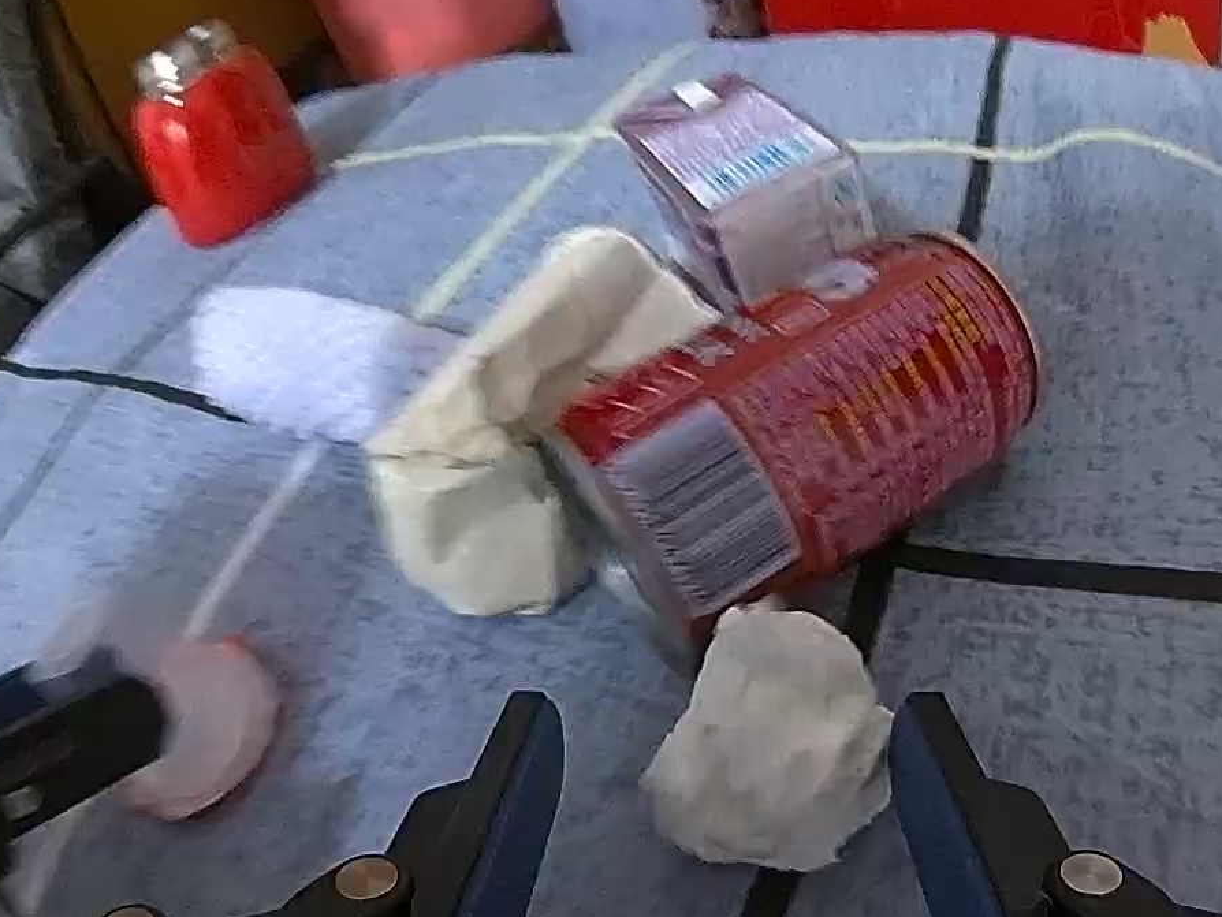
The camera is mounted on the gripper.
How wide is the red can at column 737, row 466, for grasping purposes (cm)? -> about 4.5 cm
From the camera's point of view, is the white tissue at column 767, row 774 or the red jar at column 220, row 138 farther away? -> the red jar
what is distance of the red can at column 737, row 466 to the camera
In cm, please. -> about 12.7 cm
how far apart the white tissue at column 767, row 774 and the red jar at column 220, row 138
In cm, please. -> about 38.2 cm
